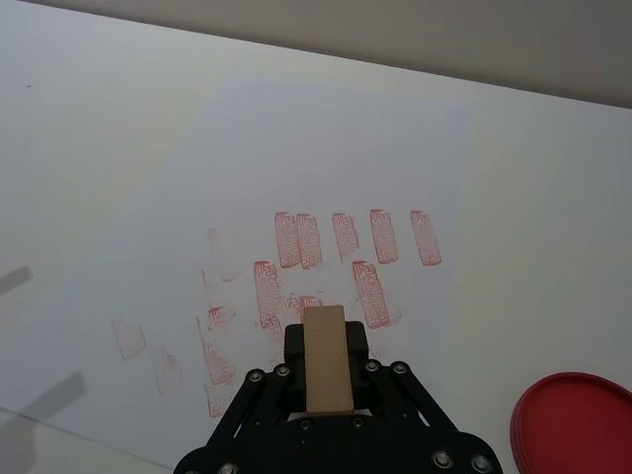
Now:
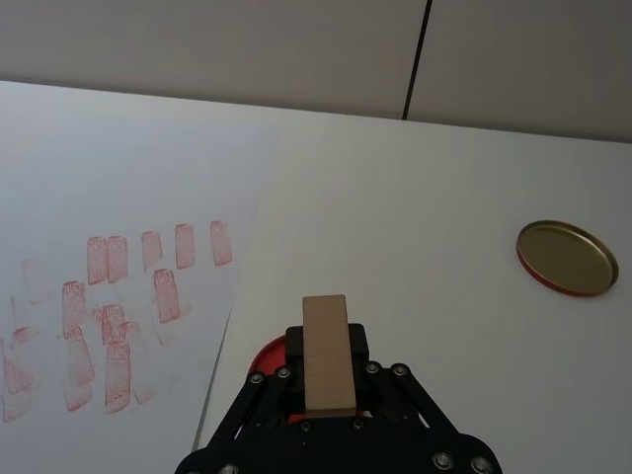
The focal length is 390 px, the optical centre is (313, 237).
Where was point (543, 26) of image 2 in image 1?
out of view
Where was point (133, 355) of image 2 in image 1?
hidden
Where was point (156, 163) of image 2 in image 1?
[340, 134]
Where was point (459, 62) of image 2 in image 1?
out of view
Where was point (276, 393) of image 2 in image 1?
on the gripper
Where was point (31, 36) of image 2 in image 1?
out of view
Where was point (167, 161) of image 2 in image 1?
[352, 132]
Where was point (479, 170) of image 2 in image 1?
out of view
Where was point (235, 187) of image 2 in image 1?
[434, 171]
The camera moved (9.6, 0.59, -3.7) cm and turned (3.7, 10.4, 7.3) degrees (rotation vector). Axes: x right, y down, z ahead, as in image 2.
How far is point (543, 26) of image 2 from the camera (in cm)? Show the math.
Same point in image 1: out of view, so can't triangulate
Depth by eye ≈ 32.4 cm
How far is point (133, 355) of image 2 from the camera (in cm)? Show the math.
Same point in image 1: hidden, so can't triangulate
Depth by eye ≈ 23.4 cm
